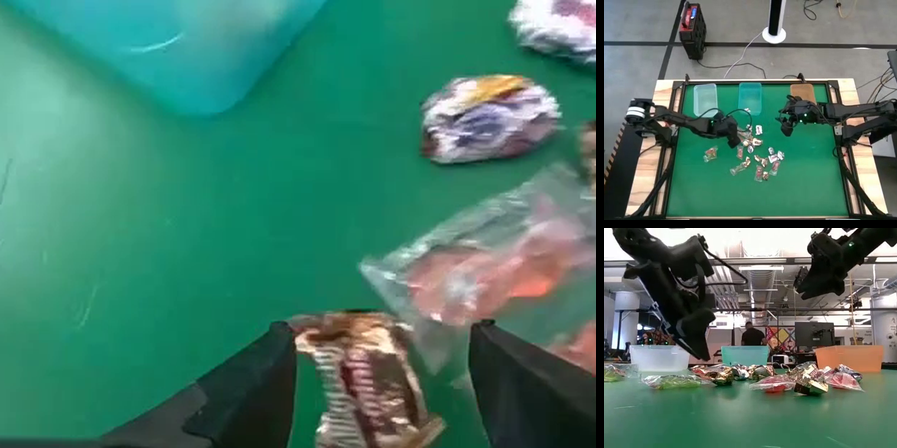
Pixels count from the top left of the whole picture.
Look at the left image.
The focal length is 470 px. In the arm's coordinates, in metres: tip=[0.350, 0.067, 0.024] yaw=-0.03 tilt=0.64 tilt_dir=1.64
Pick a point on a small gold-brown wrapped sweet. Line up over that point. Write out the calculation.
Small gold-brown wrapped sweet: pixel (364, 389)
Where the gripper would land: (385, 347)
Gap right in the picture ~ -0.006 m
Gap up in the picture ~ -0.011 m
Picture right, in the arm's axes = (cos(yaw), sin(yaw)) = (cos(-0.03), sin(-0.03)) = (1.000, -0.030)
Picture up, in the arm's axes = (-sin(yaw), cos(yaw)) = (0.030, 1.000)
Move = gap right * picture right + gap up * picture up = -0.006 * (1.000, -0.030) + (-0.011) * (0.030, 1.000) = (-0.006, -0.011) m
Goal = tip + move = (0.350, 0.067) + (-0.006, -0.011) = (0.344, 0.056) m
Length of the move = sqrt((-0.006)**2 + (-0.011)**2) = 0.013 m
Lined up already (within 0.02 m)? 0.013 < 0.02, so yes
